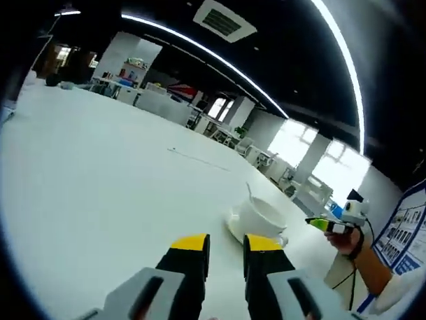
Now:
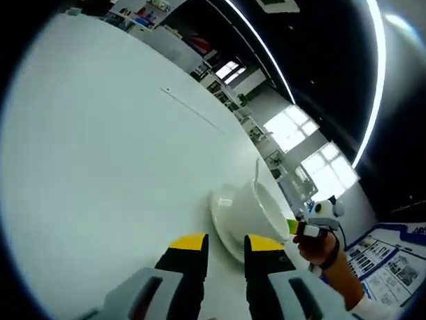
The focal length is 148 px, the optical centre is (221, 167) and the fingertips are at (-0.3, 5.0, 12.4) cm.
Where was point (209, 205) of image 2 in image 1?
[228, 222]
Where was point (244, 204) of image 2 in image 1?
[248, 215]
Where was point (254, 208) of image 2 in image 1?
[255, 216]
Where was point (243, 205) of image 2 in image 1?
[247, 216]
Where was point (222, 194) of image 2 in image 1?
[233, 213]
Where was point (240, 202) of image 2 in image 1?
[244, 214]
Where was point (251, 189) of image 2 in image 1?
[248, 202]
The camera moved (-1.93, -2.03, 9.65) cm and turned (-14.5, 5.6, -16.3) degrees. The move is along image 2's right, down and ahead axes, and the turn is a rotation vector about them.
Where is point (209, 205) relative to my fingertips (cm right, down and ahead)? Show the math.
Same point in image 1: (228, 222)
Lens distortion: too large to triangulate
Depth by eye ≈ 21.9 cm
Right of the camera = (x - centre x) · depth / focal length = (209 - 221) · 21.9 / 148 = -1.8 cm
Down from the camera = (y - centre y) · depth / focal length = (205 - 167) · 21.9 / 148 = 5.6 cm
From the fingertips = (right, down, depth) - fingertips = (-1.8, 5.6, 21.9) - (-0.3, 5.0, 12.4) = (-1.5, 0.6, 9.5) cm
Between the fingers? no
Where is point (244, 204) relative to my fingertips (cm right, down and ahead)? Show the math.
Same point in image 1: (248, 215)
Lens distortion: too large to triangulate
Depth by eye ≈ 17.0 cm
Right of the camera = (x - centre x) · depth / focal length = (244 - 221) · 17.0 / 148 = 2.6 cm
Down from the camera = (y - centre y) · depth / focal length = (204 - 167) · 17.0 / 148 = 4.2 cm
From the fingertips = (right, down, depth) - fingertips = (2.6, 4.2, 17.0) - (-0.3, 5.0, 12.4) = (2.9, -0.8, 4.6) cm
Between the fingers? no
